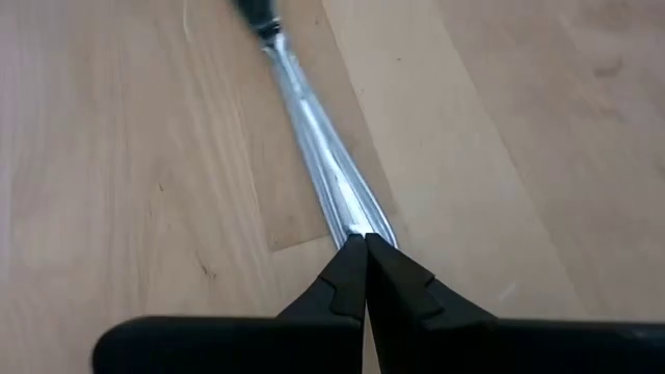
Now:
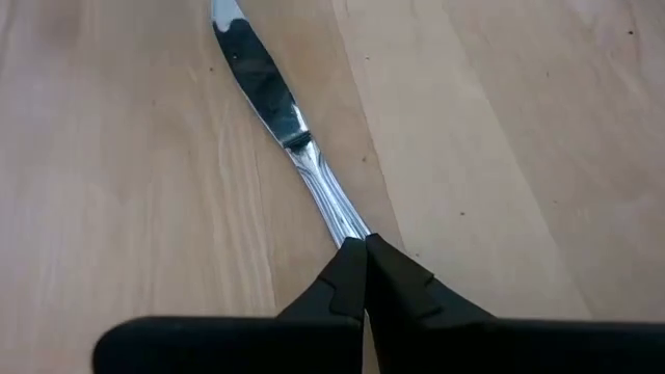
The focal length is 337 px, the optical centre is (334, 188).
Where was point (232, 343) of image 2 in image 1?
on the gripper
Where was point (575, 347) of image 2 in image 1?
on the gripper
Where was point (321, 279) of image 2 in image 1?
on the gripper
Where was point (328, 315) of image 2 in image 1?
on the gripper
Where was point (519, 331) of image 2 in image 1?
on the gripper
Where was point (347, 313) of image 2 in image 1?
on the gripper
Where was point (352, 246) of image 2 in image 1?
on the gripper
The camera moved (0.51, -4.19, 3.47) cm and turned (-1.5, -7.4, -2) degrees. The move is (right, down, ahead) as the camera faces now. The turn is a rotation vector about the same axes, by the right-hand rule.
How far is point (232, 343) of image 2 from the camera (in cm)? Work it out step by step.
Same point in image 1: it moves with the camera, so can't triangulate
Estimated depth ≈ 3.4 cm
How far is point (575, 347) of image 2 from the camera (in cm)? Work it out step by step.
Same point in image 1: it moves with the camera, so can't triangulate
Estimated depth ≈ 3.5 cm
